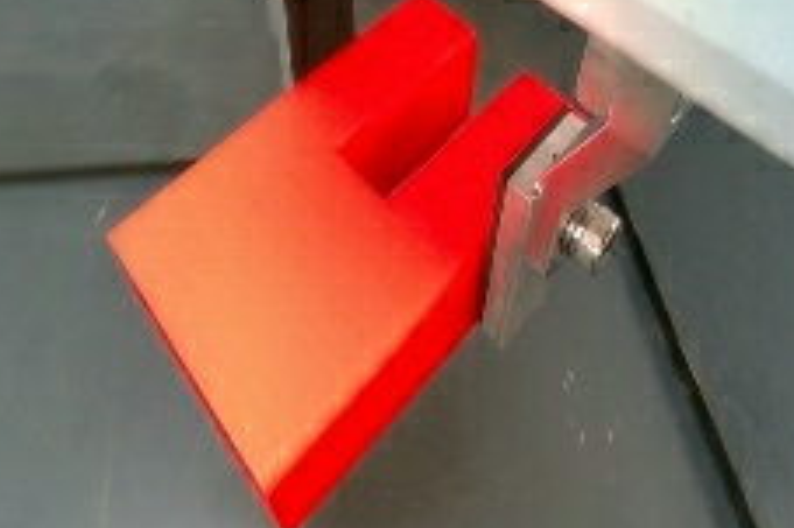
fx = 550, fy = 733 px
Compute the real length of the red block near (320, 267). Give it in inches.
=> ~4.1 inches
